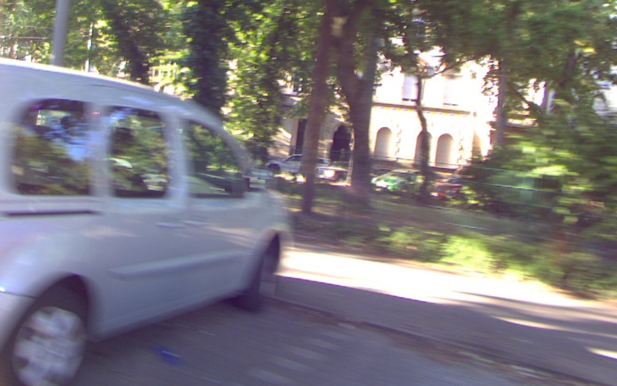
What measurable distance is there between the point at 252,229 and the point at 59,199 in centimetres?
222

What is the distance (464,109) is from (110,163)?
40725 millimetres

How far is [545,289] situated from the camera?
8508 mm

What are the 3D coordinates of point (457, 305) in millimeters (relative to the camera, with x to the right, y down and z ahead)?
(1451, 1081, 6794)

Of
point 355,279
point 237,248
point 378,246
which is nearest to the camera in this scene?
point 237,248

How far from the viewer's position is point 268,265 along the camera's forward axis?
5.46 meters

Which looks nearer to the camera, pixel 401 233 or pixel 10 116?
pixel 10 116

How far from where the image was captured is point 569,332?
253 inches

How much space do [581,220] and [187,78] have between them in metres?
9.66

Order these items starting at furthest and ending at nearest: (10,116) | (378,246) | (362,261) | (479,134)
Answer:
(479,134) > (378,246) > (362,261) > (10,116)

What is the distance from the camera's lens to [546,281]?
8.69 m

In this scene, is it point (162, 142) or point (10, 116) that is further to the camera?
point (162, 142)

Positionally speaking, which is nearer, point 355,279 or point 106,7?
point 355,279

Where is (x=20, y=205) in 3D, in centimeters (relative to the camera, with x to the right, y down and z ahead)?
(-140, 6, 286)

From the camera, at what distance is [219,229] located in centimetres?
464

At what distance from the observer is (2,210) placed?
2.75 m

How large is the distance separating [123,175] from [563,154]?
6.79 m

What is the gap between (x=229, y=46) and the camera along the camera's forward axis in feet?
51.2

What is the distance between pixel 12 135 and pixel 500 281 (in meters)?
7.04

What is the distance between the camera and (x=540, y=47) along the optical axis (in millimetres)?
15835

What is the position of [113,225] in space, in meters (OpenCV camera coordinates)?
(-1.12, 0.19, 3.48)

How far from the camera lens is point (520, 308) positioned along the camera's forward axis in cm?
713

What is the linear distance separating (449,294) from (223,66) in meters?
10.4
